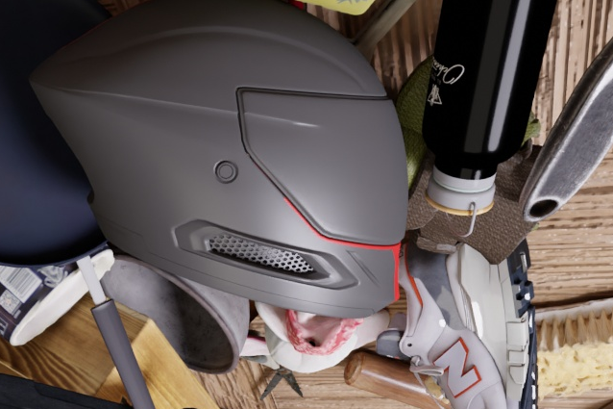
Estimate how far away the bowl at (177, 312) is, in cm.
74.4
